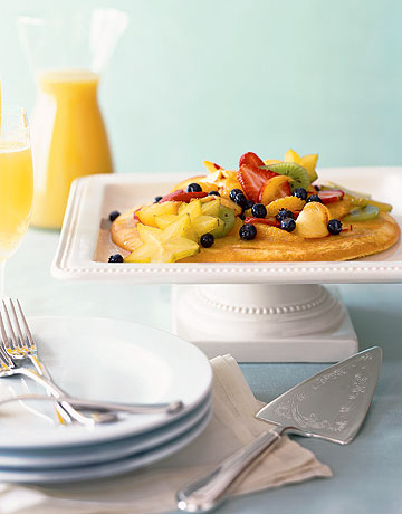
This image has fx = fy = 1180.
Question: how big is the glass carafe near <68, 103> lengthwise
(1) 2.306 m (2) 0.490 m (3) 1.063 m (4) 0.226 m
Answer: (4) 0.226 m

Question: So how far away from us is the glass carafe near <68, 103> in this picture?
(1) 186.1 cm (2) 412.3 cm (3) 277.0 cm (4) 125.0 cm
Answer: (4) 125.0 cm

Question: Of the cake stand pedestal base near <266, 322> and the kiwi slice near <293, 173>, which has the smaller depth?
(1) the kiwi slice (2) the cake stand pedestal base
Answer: (2) the cake stand pedestal base

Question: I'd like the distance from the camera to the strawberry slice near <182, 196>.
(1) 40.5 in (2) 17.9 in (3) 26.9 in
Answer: (1) 40.5 in

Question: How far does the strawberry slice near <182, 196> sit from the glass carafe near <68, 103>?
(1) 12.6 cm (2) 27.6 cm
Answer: (2) 27.6 cm

